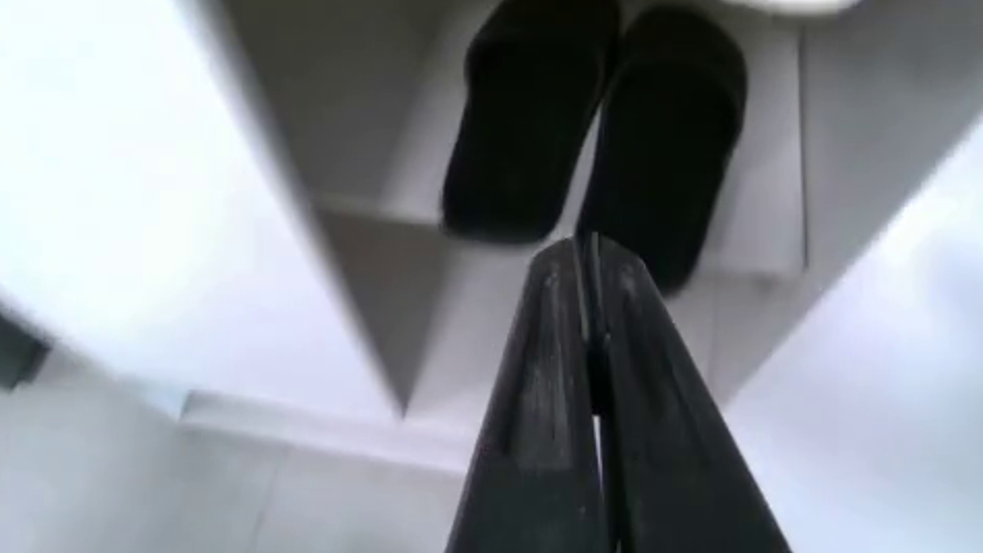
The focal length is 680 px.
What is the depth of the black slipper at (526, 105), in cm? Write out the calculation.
Actual size: about 7.9 cm
Opposite edges: (469, 90), (591, 122)
Apparent size = sqrt((591 - 469)^2 + (122 - 90)^2) = 126 px
Distance = focal length * actual size / apparent size = 680 * 7.9 / 126 = 42.6 cm
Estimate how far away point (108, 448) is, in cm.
77.6
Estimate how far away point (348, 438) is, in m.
0.771
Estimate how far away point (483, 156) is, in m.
0.402
